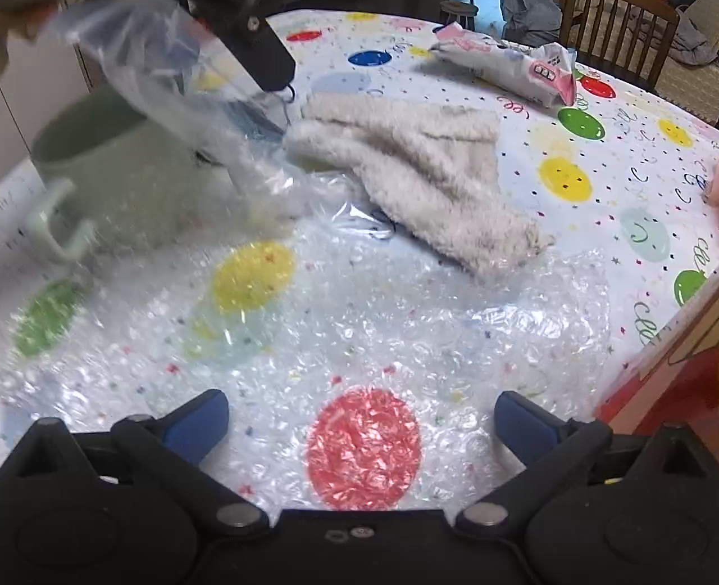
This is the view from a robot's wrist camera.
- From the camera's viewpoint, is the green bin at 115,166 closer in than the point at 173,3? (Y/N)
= N
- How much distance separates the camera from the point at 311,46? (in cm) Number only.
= 38.4
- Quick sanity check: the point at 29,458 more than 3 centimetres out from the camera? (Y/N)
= Y
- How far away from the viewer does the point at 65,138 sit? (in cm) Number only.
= 17.8
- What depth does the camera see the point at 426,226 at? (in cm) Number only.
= 20.5
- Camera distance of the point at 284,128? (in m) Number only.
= 0.279
